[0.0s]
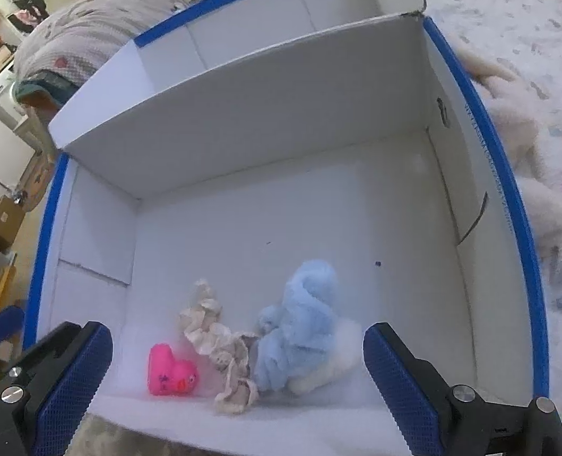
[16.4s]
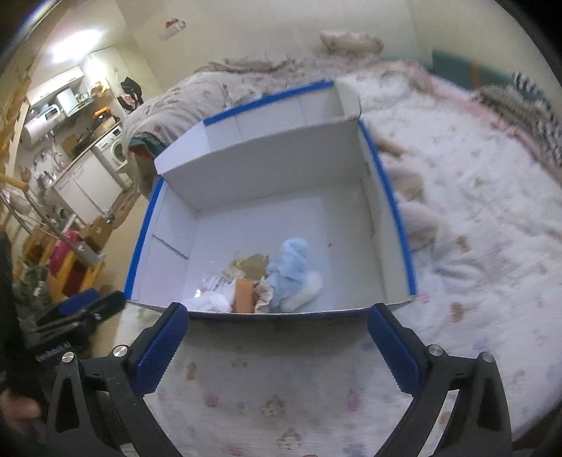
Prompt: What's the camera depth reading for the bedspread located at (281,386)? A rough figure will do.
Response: Roughly 221 millimeters.

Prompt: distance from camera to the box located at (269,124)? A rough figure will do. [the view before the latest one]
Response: About 264 millimeters from the camera.

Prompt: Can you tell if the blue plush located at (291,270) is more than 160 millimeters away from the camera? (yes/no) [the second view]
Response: yes

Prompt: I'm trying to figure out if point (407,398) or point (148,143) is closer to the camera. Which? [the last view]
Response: Point (407,398) is nearer.

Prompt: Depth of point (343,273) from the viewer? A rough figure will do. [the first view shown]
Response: Roughly 250 millimeters from the viewpoint.

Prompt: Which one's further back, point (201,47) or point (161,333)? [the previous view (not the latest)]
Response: I'd go with point (201,47).

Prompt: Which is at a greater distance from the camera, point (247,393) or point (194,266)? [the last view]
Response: point (194,266)

